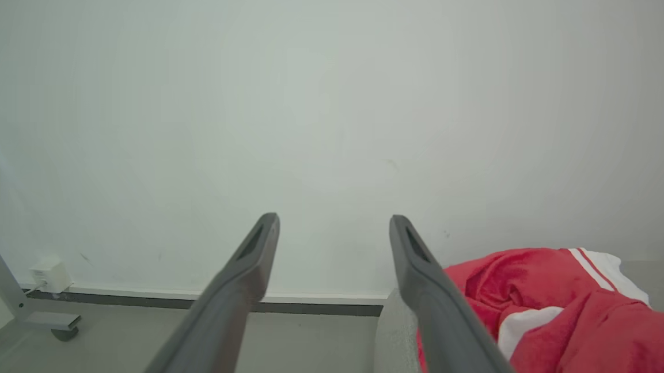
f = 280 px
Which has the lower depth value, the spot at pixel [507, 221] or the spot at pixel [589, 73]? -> The spot at pixel [589, 73].
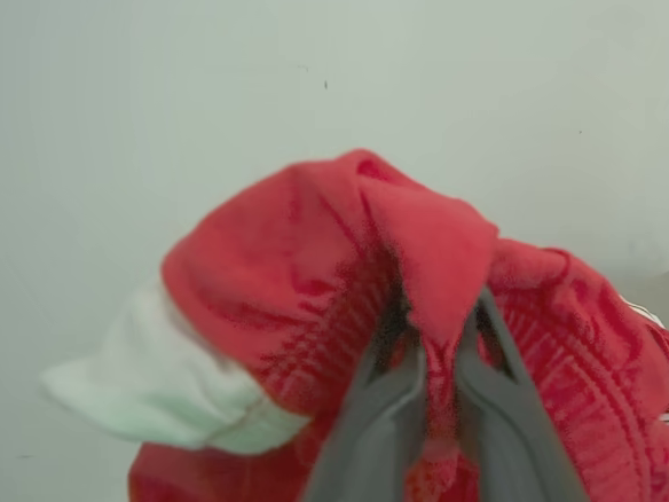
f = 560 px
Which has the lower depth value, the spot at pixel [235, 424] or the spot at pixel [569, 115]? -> The spot at pixel [235, 424].
